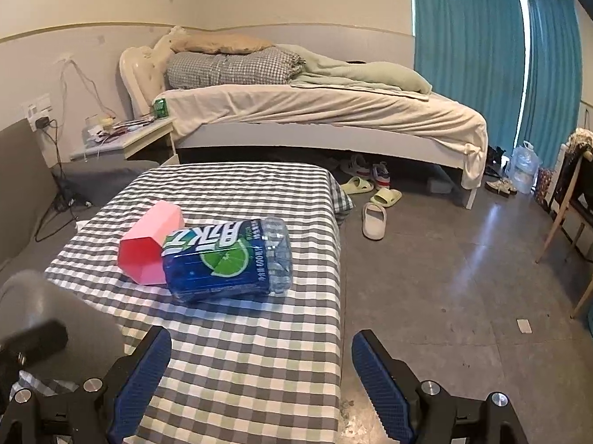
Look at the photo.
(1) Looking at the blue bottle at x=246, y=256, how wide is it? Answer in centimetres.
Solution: Looks like 6.5 centimetres.
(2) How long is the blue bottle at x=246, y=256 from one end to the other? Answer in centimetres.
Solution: It's about 10.9 centimetres long.
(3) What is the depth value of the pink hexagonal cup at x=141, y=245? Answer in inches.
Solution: That's 9.9 inches.
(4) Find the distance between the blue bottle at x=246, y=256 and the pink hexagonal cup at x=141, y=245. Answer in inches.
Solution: Just about 4.4 inches.
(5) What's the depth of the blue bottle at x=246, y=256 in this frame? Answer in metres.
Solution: Estimated at 0.222 metres.
